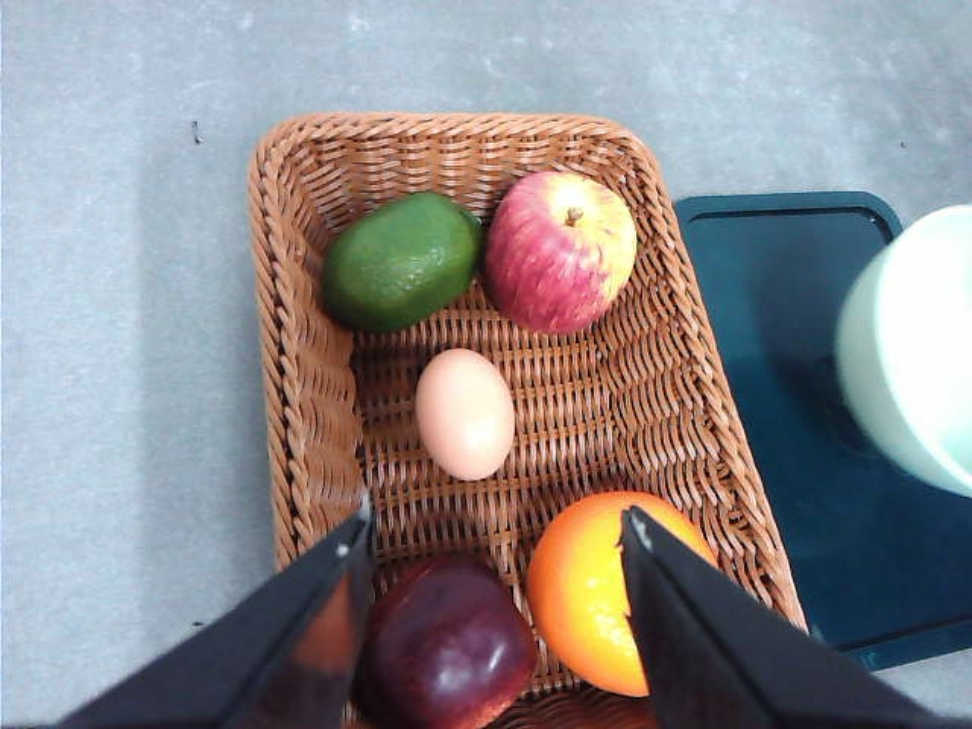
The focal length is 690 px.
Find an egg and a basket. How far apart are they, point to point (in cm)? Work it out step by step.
Egg: at (465, 410), depth: about 29.6 cm
Basket: at (298, 365), depth: about 28.0 cm
Gap in the image plane: about 7.0 cm
Depth gap = 29.6 - 28.0 = 1.6 cm
Distance = sqrt(gap in the image plane^2 + depth gap^2) = sqrt(7.0^2 + 1.6^2) = 7.2 cm
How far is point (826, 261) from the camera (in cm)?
43.3
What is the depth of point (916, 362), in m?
0.382
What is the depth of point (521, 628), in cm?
25.4
